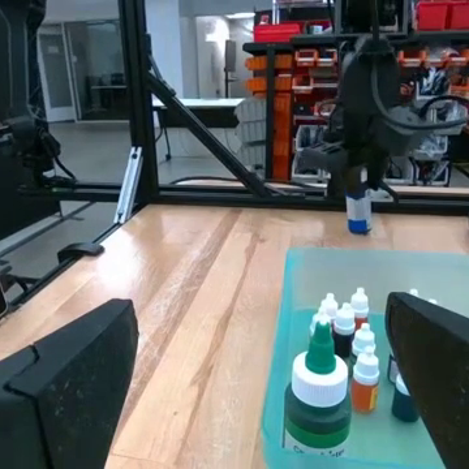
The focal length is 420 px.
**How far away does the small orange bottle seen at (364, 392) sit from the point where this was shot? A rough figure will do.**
29cm

